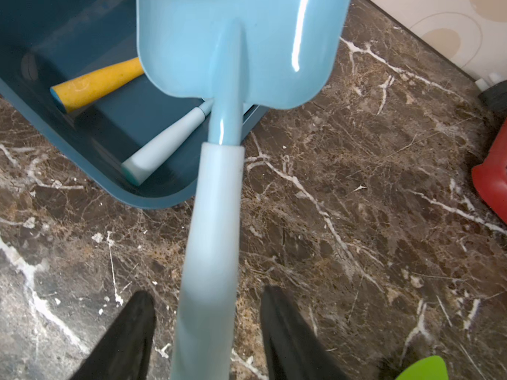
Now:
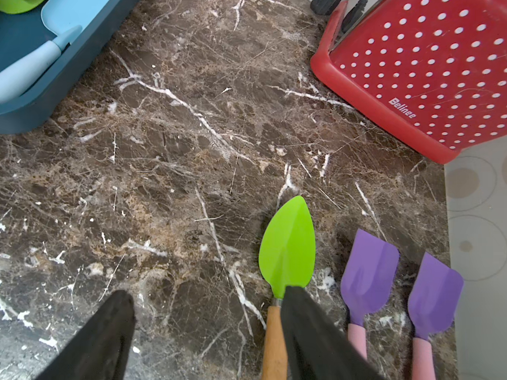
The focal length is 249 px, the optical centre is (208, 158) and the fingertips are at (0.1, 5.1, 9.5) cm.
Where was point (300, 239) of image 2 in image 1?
out of view
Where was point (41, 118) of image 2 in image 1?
[178, 202]
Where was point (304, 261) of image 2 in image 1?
out of view
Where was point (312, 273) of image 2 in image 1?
out of view
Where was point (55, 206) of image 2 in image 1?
[169, 291]
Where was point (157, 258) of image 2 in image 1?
out of view
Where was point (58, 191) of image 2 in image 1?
[174, 274]
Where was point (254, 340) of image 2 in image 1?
out of view
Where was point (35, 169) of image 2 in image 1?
[157, 244]
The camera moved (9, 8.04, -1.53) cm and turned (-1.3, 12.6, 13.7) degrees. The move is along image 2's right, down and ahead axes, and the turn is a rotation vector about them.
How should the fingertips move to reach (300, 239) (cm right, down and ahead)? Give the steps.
In image 1: out of view, so can't triangulate
Estimated depth ≈ 29.8 cm
Right of the camera ≈ 11.0 cm
Down from the camera ≈ 9.1 cm
Offset = (right, down, depth) - fingertips = (11.0, 9.1, 29.8) - (0.1, 5.1, 9.5) = (10.9, 4.0, 20.3) cm
Is that point where the fingertips would close? no
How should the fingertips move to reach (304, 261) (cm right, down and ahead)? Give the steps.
In image 1: out of view, so can't triangulate
Estimated depth ≈ 29.4 cm
Right of the camera ≈ 11.4 cm
Down from the camera ≈ 11.3 cm
Offset = (right, down, depth) - fingertips = (11.4, 11.3, 29.4) - (0.1, 5.1, 9.5) = (11.3, 6.2, 19.9) cm
Is that point where the fingertips would close? no
